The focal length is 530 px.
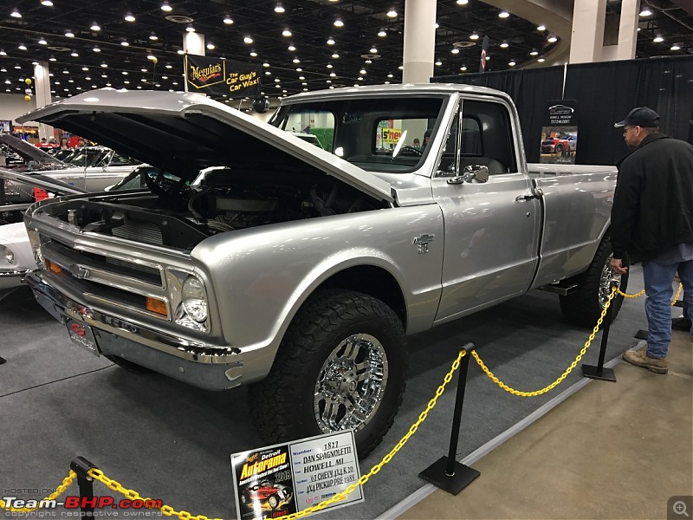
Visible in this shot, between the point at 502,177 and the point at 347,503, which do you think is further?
the point at 502,177

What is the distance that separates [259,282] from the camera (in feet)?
7.20

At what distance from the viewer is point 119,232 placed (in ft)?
9.91

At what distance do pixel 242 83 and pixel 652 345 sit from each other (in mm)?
8710

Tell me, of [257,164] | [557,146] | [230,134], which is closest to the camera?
[230,134]

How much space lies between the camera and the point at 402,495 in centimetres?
258

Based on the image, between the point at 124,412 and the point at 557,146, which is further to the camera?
the point at 557,146

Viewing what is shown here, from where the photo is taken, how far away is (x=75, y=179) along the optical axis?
28.2 ft

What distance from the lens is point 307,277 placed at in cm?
238

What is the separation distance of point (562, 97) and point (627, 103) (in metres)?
1.08

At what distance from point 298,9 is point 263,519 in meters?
15.2

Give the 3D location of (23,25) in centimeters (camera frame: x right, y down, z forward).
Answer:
(-1070, -777, 1758)

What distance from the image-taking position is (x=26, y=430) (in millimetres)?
3111

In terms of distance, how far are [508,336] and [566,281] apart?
0.74m

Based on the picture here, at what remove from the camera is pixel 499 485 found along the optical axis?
268cm

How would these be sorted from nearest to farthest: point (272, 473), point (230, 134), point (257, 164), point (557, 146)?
1. point (272, 473)
2. point (230, 134)
3. point (257, 164)
4. point (557, 146)

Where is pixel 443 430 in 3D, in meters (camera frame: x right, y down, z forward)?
(0.59, 1.03, 3.22)

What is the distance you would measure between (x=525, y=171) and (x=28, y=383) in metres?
3.93

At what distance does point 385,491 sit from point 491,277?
160 centimetres

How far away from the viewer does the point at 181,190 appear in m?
3.72

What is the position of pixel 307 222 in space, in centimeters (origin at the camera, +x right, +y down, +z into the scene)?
(-18, -18, 248)

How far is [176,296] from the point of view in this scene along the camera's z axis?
2182mm

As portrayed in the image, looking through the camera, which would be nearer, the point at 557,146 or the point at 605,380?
the point at 605,380
